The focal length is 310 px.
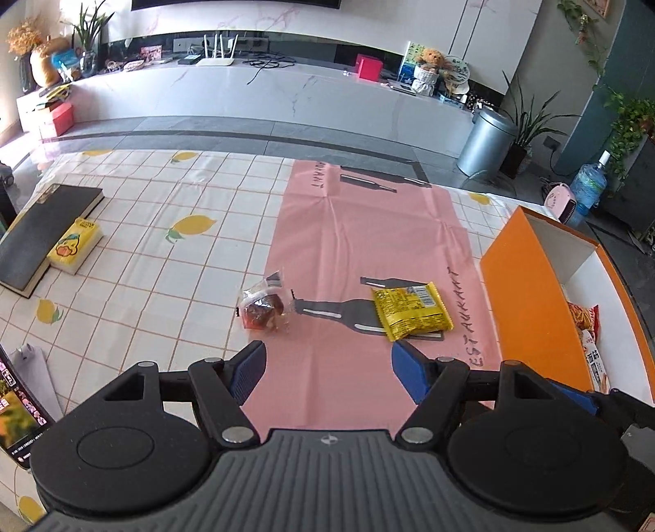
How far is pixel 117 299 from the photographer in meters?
0.275

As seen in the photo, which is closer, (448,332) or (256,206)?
(448,332)

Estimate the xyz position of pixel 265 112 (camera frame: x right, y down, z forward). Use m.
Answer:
(-0.344, -0.876, 1.469)

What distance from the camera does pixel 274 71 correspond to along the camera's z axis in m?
1.296

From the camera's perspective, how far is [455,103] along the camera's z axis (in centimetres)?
149.9

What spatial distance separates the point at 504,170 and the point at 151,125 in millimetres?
2210

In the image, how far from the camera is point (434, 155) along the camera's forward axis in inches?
64.40

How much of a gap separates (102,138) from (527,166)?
2904mm

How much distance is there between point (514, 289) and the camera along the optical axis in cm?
33.1

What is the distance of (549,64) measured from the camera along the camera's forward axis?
1.283 meters

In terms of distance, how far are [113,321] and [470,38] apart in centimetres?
206.8

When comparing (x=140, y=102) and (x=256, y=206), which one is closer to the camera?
(x=256, y=206)

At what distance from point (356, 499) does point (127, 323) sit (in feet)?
1.001

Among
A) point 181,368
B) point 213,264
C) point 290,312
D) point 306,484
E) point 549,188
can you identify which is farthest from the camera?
point 549,188

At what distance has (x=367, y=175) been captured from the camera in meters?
0.516

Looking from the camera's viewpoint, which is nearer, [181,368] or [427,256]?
[181,368]

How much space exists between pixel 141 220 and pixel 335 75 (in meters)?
1.473

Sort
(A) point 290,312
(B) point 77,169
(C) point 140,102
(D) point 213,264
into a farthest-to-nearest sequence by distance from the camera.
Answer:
1. (C) point 140,102
2. (B) point 77,169
3. (D) point 213,264
4. (A) point 290,312

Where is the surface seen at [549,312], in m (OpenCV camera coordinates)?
(0.233, 0.041, 0.260)

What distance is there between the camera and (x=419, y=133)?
62.28 inches

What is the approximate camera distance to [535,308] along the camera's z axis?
28.4cm

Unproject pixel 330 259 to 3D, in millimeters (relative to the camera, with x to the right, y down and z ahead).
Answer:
(3, -18, 373)

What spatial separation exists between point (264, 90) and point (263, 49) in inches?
13.49
